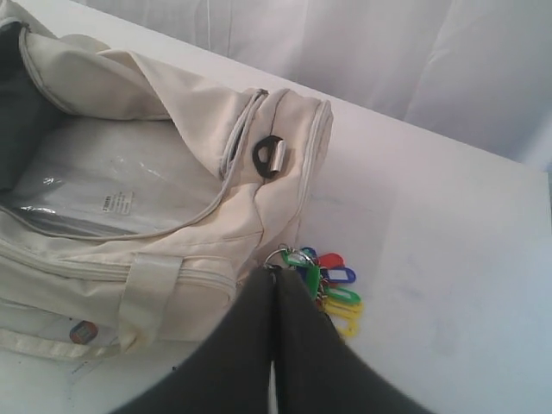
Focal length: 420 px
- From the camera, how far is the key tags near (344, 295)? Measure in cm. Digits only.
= 52.9
